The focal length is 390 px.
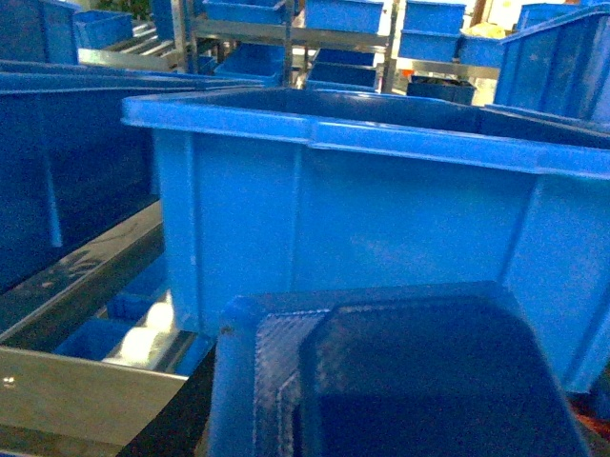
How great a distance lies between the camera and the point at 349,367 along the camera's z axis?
69mm

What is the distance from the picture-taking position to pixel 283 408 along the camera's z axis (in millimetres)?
77

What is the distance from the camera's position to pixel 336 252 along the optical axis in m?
0.236

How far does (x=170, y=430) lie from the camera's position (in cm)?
7.2

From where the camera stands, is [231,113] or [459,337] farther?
[231,113]

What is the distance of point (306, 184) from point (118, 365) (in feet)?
0.570

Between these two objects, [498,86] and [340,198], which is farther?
[498,86]

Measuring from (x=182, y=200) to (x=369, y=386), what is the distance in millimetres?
202

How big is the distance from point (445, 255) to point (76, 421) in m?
0.271

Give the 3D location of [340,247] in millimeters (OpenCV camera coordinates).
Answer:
(16, 5, 234)

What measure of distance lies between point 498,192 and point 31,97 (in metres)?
0.355

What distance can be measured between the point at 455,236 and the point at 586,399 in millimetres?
164

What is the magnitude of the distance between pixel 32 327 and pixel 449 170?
30.2 centimetres

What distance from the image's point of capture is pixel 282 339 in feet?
0.307

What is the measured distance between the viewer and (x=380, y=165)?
0.208 meters

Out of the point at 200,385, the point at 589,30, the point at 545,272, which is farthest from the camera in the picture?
the point at 589,30

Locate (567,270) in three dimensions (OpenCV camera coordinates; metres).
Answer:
(0.149, 0.019, 0.224)

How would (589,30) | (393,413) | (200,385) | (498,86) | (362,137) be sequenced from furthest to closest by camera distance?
(498,86) → (589,30) → (362,137) → (200,385) → (393,413)

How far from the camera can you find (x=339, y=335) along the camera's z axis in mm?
75

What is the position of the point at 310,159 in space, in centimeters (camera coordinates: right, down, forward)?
(-0.2, -4.4, 21.2)

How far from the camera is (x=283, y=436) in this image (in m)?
0.073

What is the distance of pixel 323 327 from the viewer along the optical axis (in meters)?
0.077

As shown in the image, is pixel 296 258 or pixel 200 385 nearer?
pixel 200 385
